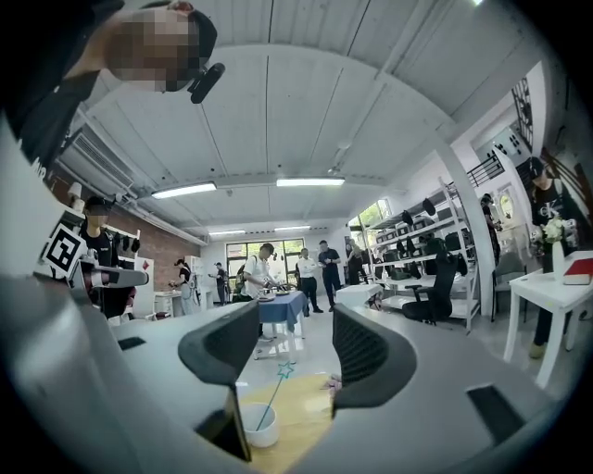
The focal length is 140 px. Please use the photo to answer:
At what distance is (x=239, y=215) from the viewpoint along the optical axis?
156.81 inches

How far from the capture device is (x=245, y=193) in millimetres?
2931

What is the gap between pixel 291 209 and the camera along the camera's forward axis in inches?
159.39

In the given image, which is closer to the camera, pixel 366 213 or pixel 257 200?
pixel 257 200

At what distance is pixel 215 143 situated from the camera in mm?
1605

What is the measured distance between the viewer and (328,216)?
4444mm

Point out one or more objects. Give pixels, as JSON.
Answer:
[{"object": "star stick", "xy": [274, 396]}, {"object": "cup", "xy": [255, 425]}]

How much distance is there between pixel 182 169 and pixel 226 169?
2.633 ft

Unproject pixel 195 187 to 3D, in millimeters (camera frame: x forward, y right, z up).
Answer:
(1866, -1549, 733)

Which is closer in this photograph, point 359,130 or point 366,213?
point 359,130

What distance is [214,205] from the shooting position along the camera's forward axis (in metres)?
3.275

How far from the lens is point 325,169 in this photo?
247.7 centimetres

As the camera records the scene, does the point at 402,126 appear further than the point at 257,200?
No

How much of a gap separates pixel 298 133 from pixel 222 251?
5400mm

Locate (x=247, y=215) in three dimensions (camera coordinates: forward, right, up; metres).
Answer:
(4.079, -1.414, 0.570)

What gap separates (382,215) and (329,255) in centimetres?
599.1

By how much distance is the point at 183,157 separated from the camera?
65.57 inches

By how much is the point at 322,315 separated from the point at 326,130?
11.962 feet
